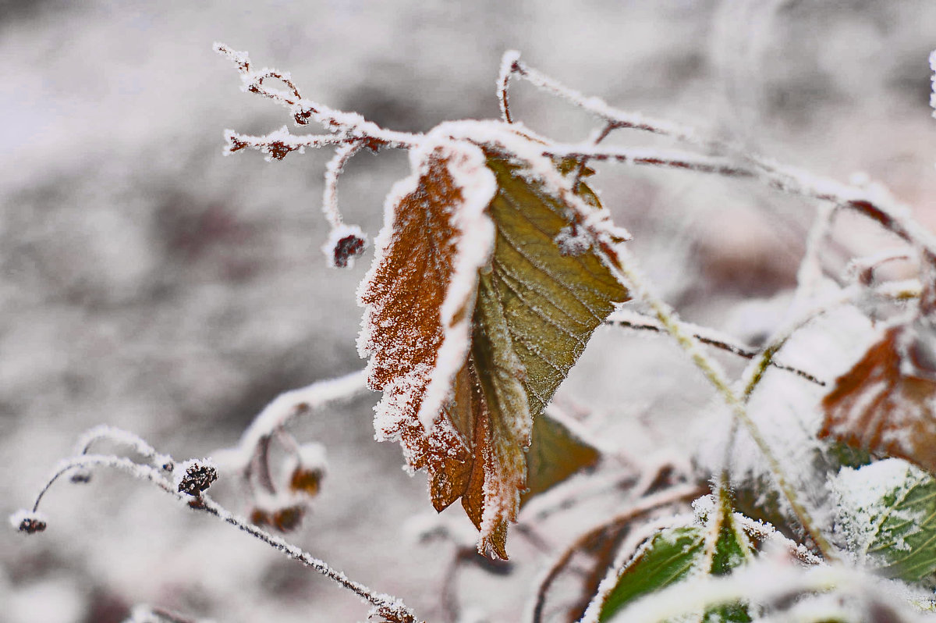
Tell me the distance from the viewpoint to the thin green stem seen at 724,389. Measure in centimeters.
14.5
